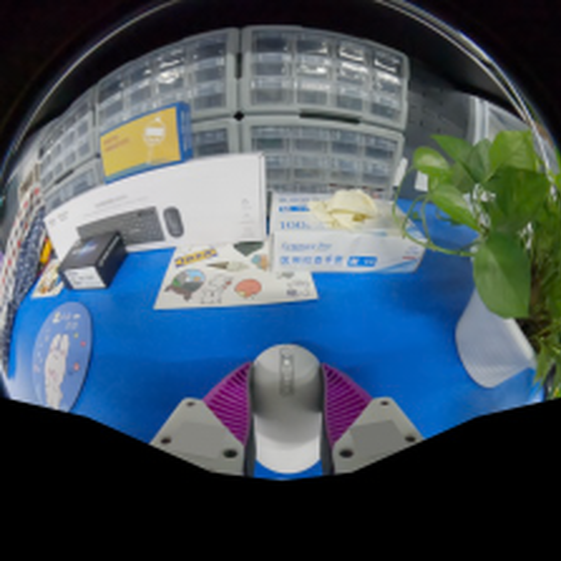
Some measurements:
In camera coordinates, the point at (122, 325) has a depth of 23 cm.
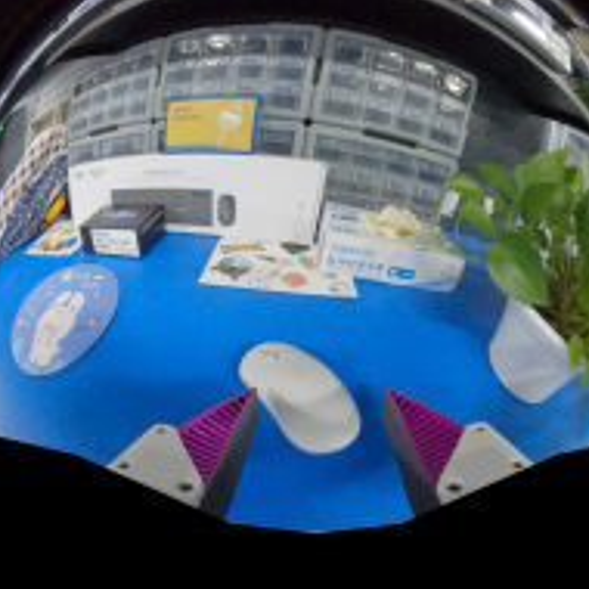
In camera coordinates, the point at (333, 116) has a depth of 36 cm.
